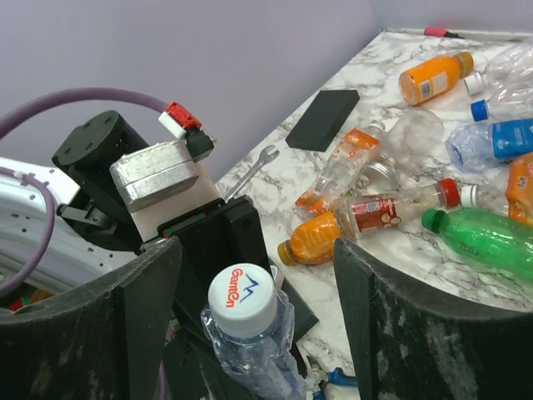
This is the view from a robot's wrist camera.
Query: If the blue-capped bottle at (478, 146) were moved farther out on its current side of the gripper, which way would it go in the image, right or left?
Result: Right
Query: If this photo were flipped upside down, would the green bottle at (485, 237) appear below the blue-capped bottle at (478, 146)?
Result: No
